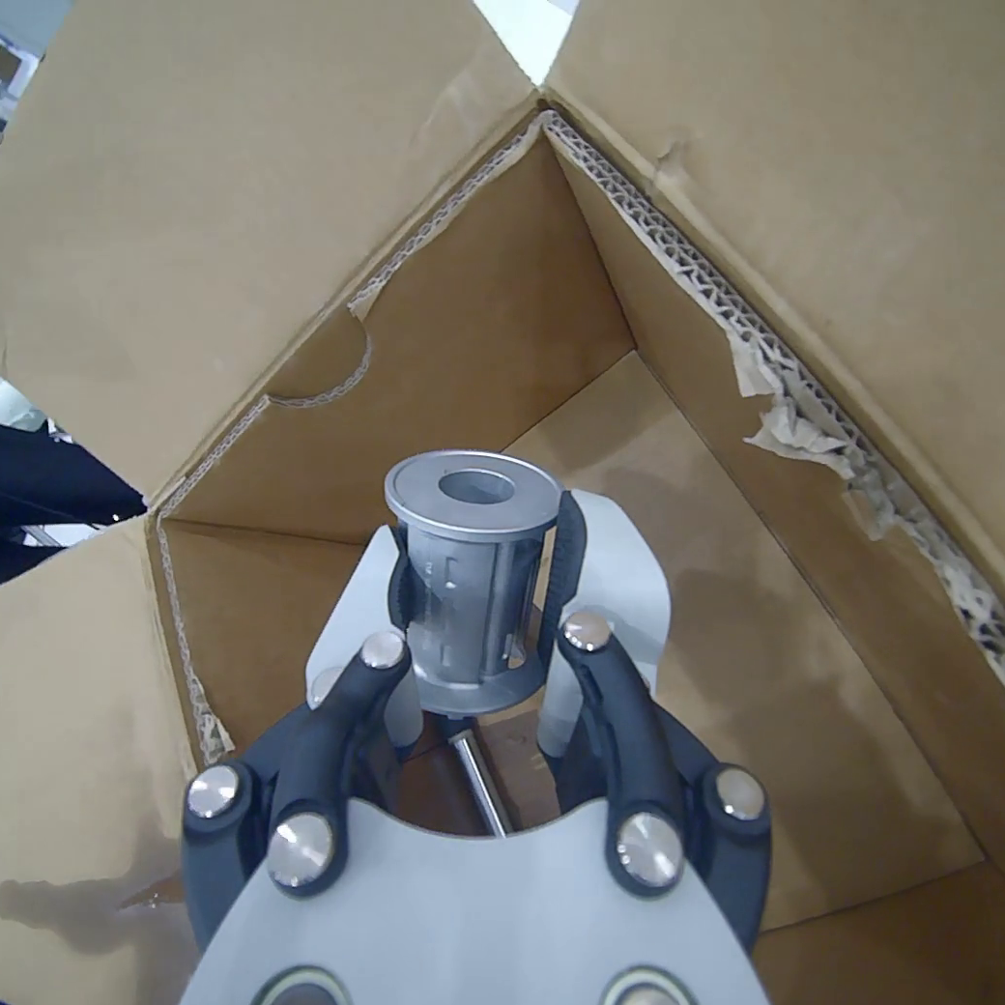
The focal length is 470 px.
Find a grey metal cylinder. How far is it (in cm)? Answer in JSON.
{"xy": [472, 542], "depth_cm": 10.5}
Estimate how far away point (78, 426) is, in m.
0.19
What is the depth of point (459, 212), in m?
0.15
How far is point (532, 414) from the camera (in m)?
0.28
